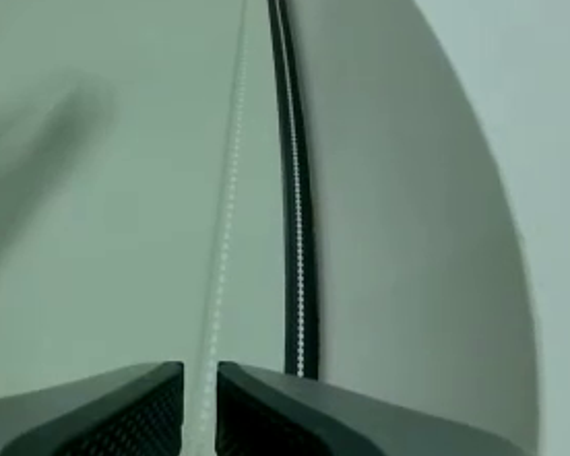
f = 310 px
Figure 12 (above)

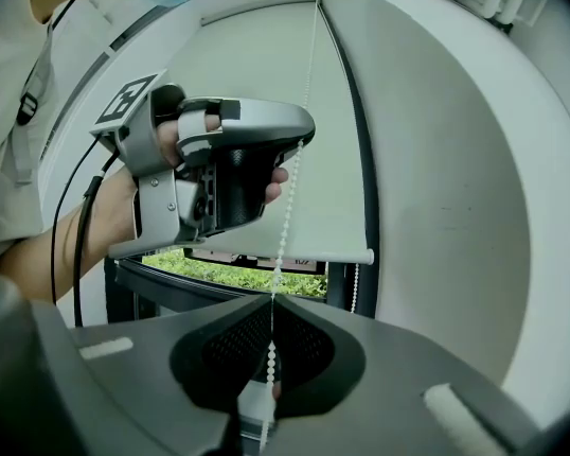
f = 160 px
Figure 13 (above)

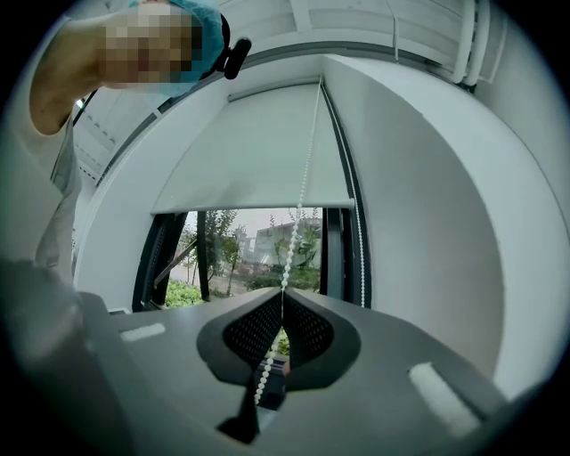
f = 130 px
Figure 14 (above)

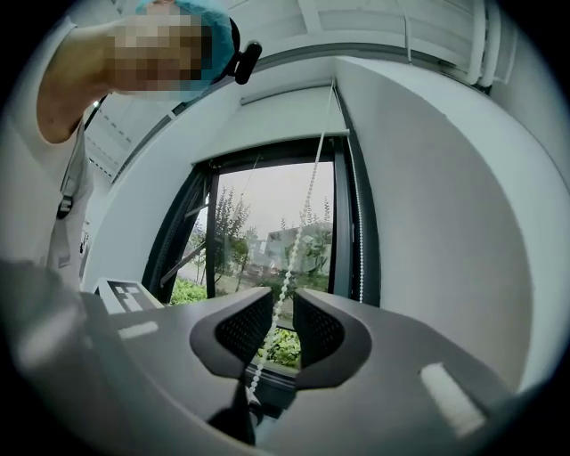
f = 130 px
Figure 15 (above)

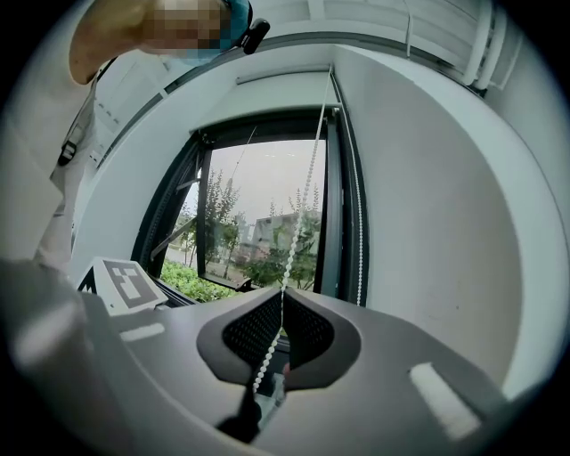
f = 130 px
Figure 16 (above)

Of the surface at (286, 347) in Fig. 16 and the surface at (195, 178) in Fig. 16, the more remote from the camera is the surface at (195, 178) in Fig. 16.
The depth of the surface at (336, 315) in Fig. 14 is 6.5 centimeters.
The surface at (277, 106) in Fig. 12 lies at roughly 35.2 centimeters from the camera.
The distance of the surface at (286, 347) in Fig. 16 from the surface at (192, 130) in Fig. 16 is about 92.1 centimeters.
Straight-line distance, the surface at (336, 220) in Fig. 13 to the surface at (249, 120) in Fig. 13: 19.9 centimeters.
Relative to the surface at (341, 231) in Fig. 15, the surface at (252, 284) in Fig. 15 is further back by 28.2 centimeters.
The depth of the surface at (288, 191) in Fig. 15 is 57.2 centimeters.
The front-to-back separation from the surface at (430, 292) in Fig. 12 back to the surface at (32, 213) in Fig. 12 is 11.8 centimeters.
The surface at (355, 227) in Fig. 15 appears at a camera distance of 29.2 centimeters.
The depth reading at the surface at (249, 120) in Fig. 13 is 9.1 centimeters.
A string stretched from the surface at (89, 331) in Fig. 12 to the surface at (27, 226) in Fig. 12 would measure 13.0 centimeters.
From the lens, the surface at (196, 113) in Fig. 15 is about 51.1 centimeters away.
